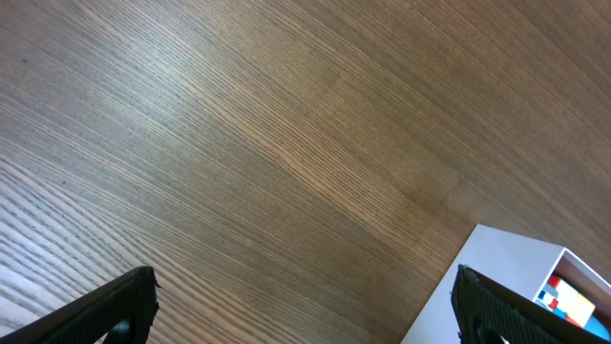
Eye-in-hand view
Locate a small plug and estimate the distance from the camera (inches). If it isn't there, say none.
none
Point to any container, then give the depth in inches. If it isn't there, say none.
(511, 261), 10.4 inches
